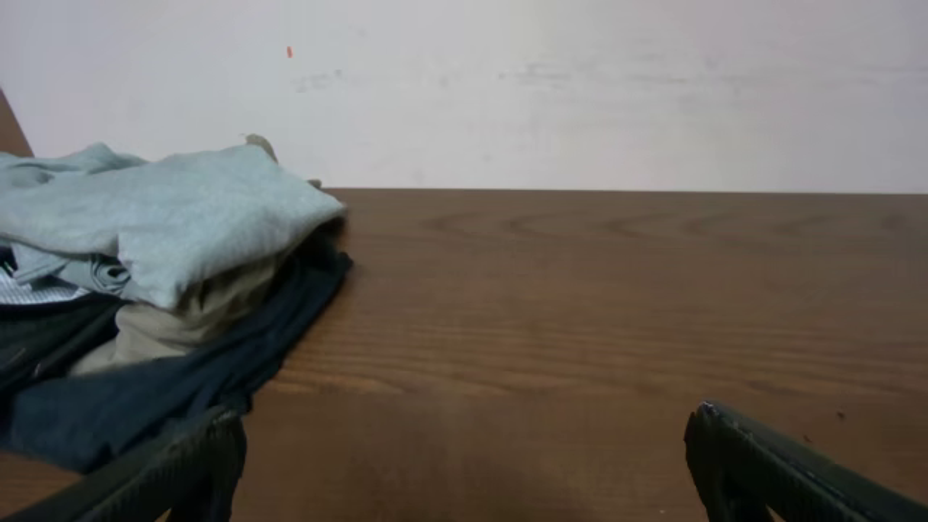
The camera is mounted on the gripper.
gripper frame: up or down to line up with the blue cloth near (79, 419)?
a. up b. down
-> b
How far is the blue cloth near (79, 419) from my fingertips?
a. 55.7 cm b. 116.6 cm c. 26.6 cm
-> c
